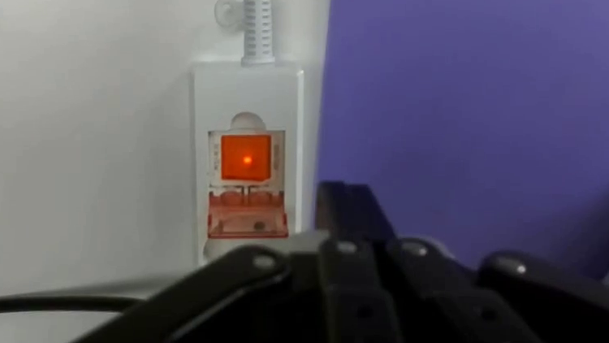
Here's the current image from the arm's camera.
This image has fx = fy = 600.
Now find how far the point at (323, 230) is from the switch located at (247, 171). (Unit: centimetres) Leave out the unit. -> 10.8
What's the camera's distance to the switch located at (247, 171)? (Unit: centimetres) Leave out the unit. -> 25.4
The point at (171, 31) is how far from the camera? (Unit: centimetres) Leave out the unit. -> 27.2
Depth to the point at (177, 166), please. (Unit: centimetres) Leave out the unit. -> 29.0
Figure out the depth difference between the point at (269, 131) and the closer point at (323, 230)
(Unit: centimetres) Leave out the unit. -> 10.0
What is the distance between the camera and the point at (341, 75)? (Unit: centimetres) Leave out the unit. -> 29.0
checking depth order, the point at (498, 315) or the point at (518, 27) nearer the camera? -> point at (498, 315)
